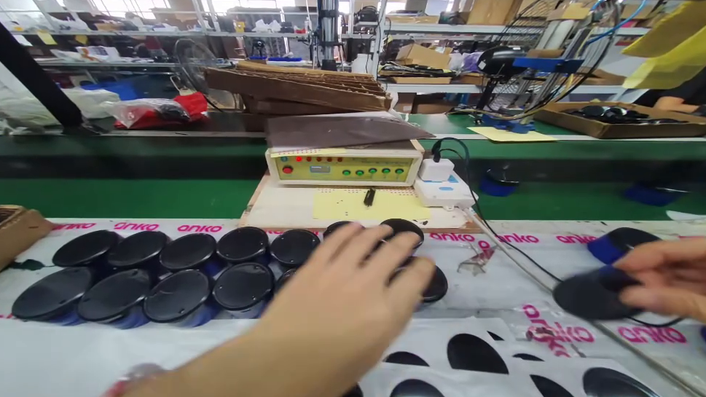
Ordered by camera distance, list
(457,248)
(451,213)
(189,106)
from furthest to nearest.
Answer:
(189,106) → (451,213) → (457,248)

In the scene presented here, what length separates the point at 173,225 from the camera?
1.136 ft

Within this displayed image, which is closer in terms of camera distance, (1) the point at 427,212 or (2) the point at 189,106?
(1) the point at 427,212

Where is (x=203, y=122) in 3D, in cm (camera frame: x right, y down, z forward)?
(-54.8, -36.6, 75.5)

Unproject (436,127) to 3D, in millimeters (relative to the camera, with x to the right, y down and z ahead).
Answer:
(612, -693, 1634)

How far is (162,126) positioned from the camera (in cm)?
67.1

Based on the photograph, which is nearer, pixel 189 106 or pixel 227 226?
pixel 227 226

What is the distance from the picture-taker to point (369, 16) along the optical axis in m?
1.311

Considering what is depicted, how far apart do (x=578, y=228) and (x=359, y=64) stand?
188.9 centimetres

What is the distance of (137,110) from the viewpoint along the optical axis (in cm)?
61.1

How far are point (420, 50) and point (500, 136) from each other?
1.473 metres

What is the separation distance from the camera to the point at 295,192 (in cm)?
41.2

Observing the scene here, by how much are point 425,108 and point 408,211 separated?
2.541m

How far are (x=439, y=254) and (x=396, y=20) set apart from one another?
6.193 feet

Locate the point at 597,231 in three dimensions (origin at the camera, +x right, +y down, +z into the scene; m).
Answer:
(0.392, 0.067, 0.404)

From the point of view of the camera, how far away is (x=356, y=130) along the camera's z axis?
16.37 inches

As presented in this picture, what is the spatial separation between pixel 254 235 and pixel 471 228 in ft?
1.034

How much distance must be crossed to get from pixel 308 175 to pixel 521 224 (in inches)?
14.72

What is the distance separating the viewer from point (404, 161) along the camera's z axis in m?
0.385

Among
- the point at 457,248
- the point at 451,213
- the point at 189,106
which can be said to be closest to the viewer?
the point at 457,248

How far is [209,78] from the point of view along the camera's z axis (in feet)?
1.598

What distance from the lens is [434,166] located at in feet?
1.263
